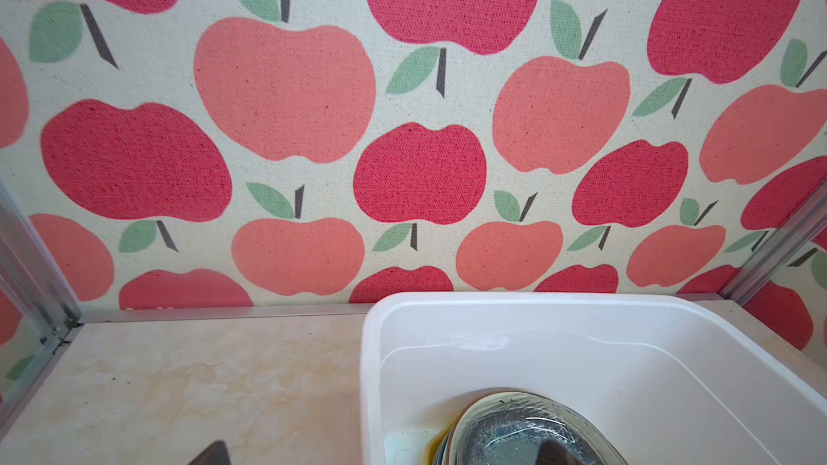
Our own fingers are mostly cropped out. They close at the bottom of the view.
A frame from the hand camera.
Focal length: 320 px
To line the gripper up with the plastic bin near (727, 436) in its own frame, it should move 11 inches right and 6 inches down.
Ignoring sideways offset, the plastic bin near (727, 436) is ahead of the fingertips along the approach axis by 5 inches.
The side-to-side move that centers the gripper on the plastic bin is 11 inches right.
